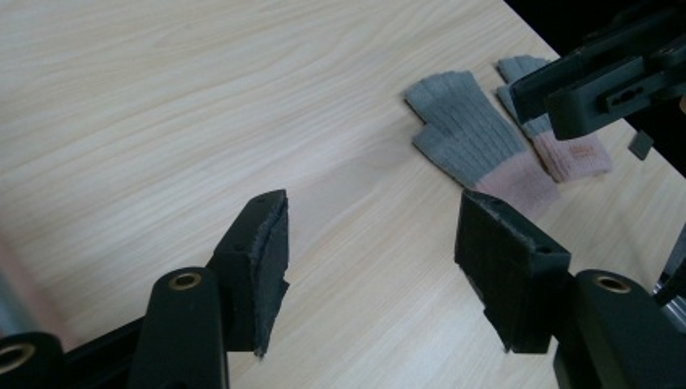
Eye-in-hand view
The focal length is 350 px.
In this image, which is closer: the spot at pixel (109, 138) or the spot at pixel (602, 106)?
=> the spot at pixel (602, 106)
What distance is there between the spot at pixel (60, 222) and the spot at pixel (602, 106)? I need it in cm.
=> 29.0cm
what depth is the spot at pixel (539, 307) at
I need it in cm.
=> 7.1cm
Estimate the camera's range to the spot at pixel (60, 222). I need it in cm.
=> 20.4cm
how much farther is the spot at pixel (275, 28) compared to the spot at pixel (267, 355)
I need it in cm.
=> 10.7cm
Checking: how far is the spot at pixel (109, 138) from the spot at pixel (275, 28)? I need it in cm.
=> 16.8cm
